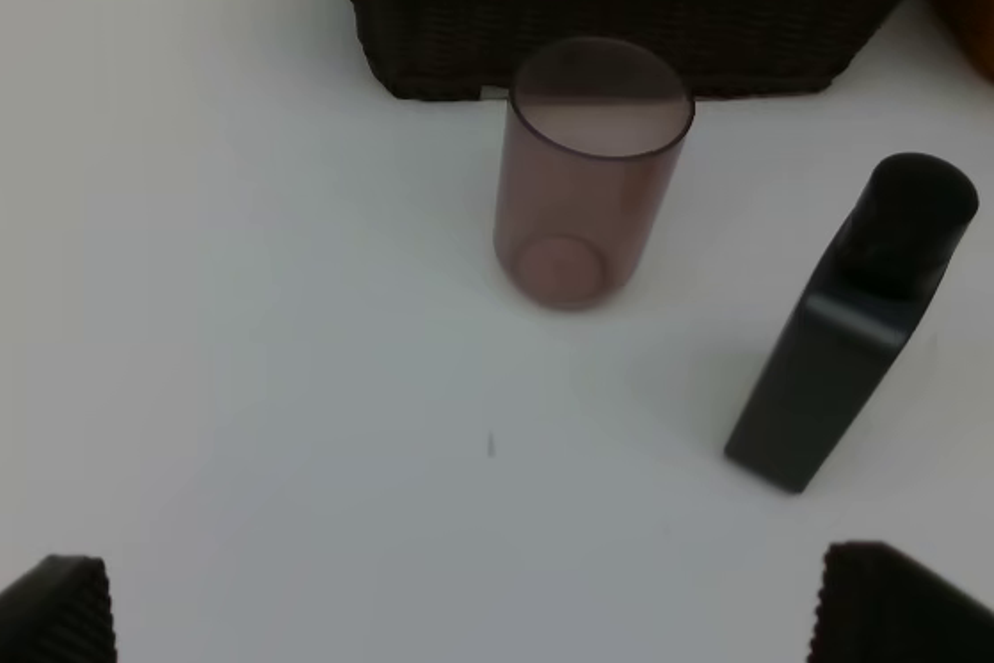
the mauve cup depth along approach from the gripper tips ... 30 centimeters
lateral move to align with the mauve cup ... Right by 6 centimeters
